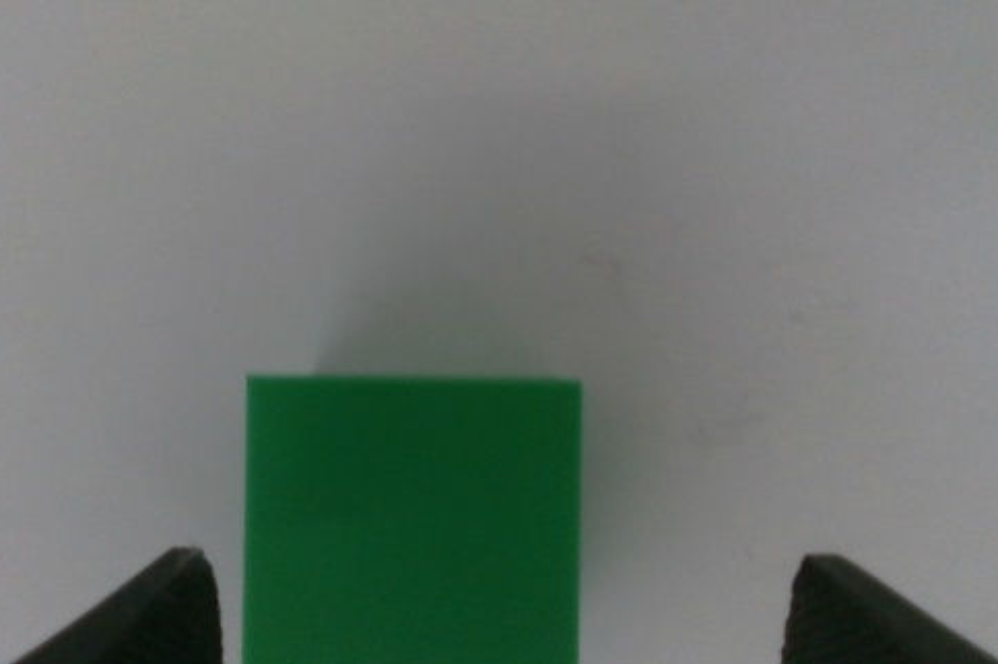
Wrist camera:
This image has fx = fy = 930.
> By how much should the gripper move forward to bring its tips level with the green cube at pixel (413, 545)? Round it. Use a full sentence.
Depth-wise, along the approach, the green cube at pixel (413, 545) lies in front of the fingers by 2 cm.
> Figure out whether the green cube at pixel (413, 545) lies left or right of the hand. Use a full sentence.
Relative to the gripper, the green cube at pixel (413, 545) is on the left.
